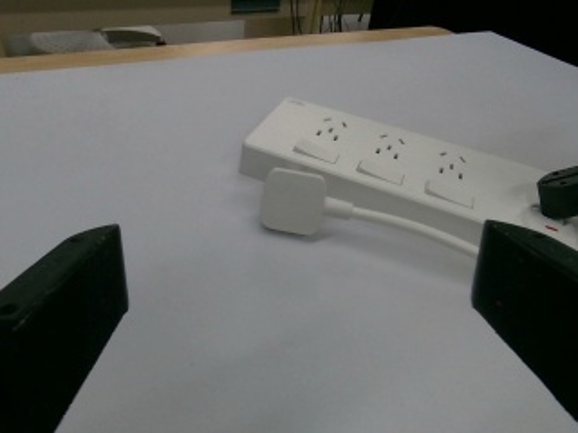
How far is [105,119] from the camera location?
305 mm

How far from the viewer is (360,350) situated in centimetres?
18.8

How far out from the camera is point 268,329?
7.42 inches

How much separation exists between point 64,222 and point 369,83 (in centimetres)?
33.8

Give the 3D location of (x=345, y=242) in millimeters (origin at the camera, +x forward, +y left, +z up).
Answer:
(242, -34, -16)

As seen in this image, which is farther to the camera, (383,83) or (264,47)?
(264,47)

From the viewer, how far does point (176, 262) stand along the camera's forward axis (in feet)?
0.687

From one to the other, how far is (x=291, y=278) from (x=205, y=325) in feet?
0.178

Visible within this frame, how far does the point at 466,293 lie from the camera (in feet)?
0.740

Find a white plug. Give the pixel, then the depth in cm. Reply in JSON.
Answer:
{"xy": [291, 201], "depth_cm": 22.9}

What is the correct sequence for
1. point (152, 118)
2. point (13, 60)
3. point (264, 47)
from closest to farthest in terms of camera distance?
point (152, 118), point (13, 60), point (264, 47)

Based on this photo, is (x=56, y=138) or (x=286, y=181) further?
(x=56, y=138)

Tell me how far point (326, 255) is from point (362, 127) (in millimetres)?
120

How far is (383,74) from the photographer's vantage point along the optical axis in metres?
0.454

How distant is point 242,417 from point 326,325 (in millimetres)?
60

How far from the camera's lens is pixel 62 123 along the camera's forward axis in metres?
0.293

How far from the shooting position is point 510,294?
8.8 cm

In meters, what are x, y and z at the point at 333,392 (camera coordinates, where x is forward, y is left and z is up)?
(0.170, -0.019, -0.076)
